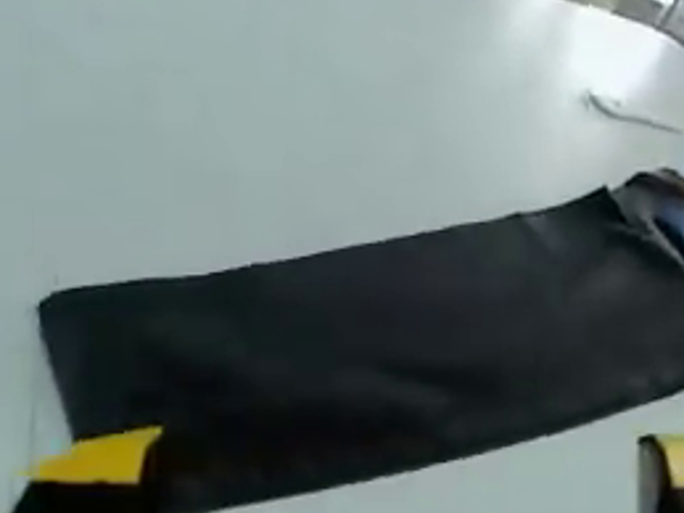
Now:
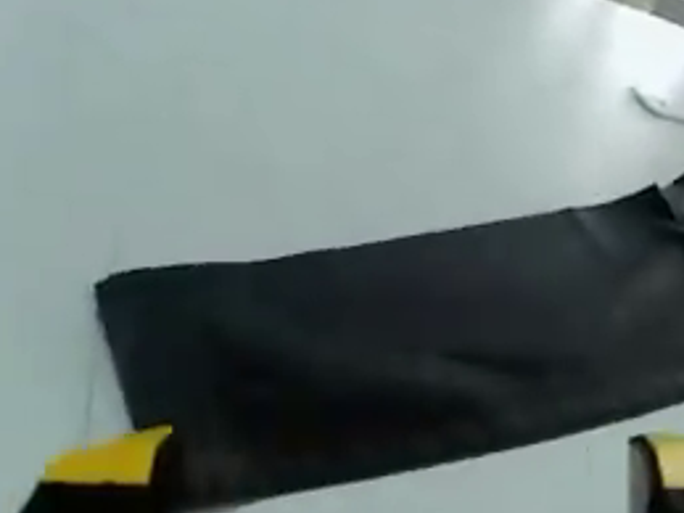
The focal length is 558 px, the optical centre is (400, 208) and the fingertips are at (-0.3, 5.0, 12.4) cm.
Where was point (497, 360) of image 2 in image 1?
[439, 371]
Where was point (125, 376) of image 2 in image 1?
[68, 395]
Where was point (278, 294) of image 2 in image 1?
[222, 308]
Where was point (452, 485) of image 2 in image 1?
[402, 495]
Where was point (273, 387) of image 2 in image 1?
[213, 402]
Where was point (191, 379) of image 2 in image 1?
[132, 395]
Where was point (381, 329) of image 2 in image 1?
[322, 342]
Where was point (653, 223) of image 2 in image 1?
[603, 226]
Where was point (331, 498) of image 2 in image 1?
[275, 511]
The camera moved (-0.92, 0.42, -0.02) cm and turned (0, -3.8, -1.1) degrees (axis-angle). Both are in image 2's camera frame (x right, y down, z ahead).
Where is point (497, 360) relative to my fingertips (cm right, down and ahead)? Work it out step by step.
Same point in image 1: (439, 371)
Lens distortion: too large to triangulate
Depth ~ 20.8 cm
Right of the camera ~ 3.8 cm
Down from the camera ~ 5.9 cm
From the fingertips = (right, down, depth) - fingertips = (3.8, 5.9, 20.8) - (-0.3, 5.0, 12.4) = (4.1, 0.9, 8.4) cm
If I closed now, would that point be between the fingertips? no
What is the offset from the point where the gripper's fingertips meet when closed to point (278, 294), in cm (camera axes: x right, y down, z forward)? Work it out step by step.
Same point in image 1: (222, 308)
Lens distortion: too large to triangulate
Depth ~ 20.5 cm
Right of the camera ~ -4.6 cm
Down from the camera ~ 3.3 cm
From the fingertips = (right, down, depth) - fingertips = (-4.6, 3.3, 20.5) - (-0.3, 5.0, 12.4) = (-4.3, -1.7, 8.1) cm
If I closed now, would that point be between the fingertips? no
